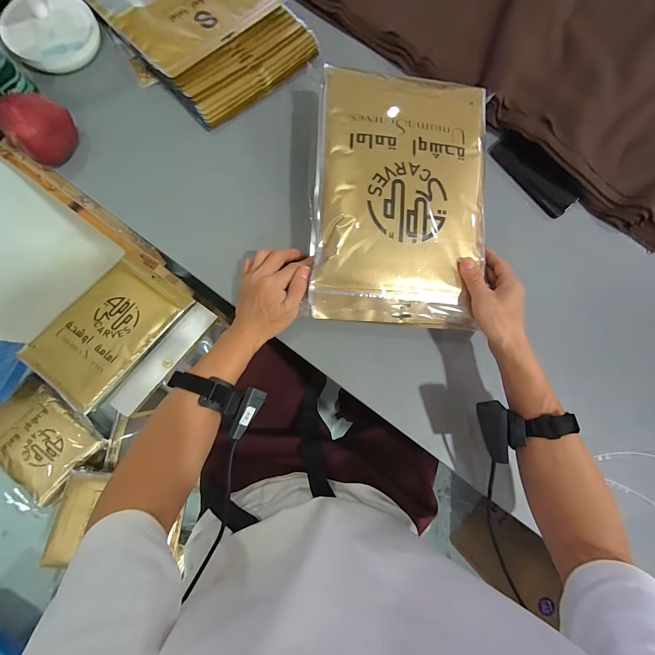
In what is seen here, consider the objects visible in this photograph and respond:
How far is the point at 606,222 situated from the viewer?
493 mm

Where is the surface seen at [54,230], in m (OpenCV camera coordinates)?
(-0.661, -0.236, 0.696)

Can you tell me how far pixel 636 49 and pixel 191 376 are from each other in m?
0.912

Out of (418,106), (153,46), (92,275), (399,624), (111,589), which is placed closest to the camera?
(111,589)

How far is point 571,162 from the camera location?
478 millimetres

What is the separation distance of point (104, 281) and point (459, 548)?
143.5cm

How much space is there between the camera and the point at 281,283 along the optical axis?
38.2 centimetres

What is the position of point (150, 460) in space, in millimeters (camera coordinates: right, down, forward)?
(-187, 141, 304)

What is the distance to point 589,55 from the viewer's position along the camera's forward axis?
511 millimetres

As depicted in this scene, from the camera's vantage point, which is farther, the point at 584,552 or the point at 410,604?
the point at 584,552

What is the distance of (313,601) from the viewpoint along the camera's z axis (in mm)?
232

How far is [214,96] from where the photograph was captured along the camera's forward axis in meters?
0.453

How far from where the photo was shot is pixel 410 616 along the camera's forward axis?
239mm

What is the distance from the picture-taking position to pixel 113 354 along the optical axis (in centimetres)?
72.5

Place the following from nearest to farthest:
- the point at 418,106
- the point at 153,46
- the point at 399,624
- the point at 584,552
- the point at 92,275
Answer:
the point at 399,624 → the point at 584,552 → the point at 418,106 → the point at 153,46 → the point at 92,275

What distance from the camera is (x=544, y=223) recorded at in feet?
1.657

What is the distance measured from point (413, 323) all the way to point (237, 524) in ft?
1.240

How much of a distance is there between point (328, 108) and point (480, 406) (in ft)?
1.486

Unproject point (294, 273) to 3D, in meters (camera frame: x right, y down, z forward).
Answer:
(-0.045, -0.073, 0.388)

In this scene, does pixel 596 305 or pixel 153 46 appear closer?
pixel 153 46

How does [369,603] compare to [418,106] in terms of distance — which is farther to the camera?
[418,106]

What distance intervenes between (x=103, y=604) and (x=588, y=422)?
697 millimetres

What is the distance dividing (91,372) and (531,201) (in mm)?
1009
